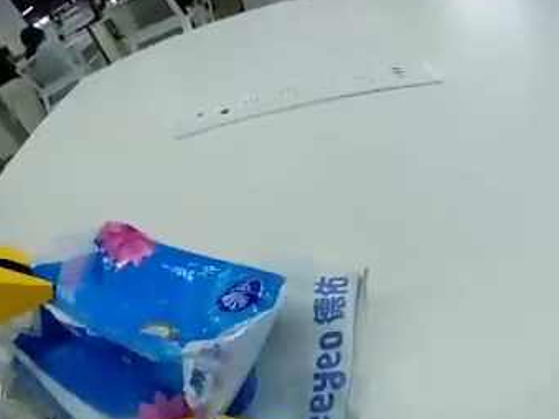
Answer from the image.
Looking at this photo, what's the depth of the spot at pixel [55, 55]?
214.3 cm
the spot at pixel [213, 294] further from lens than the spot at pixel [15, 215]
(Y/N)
N
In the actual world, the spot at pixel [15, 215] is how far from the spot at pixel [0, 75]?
312.9 cm
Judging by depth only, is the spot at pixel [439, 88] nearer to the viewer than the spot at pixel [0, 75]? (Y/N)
Y
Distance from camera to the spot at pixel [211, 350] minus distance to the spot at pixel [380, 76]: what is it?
-24.2 cm
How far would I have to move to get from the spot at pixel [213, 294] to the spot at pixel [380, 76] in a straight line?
31.0 cm
